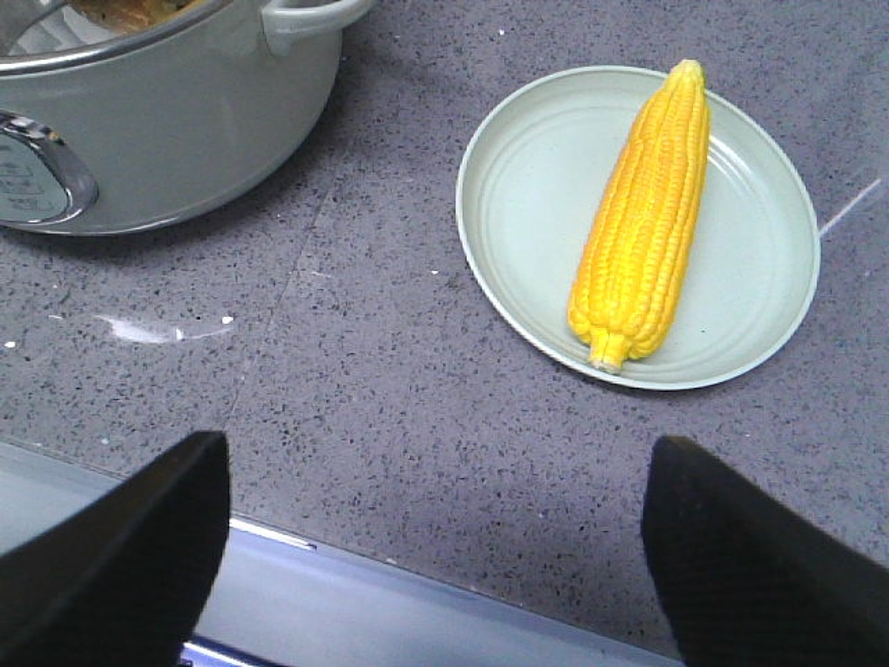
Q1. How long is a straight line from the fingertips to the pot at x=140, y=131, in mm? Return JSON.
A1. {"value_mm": 224}

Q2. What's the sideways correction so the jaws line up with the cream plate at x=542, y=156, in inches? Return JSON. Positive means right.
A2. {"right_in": 2.4}

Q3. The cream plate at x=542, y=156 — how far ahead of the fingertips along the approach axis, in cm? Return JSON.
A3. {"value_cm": 30.2}

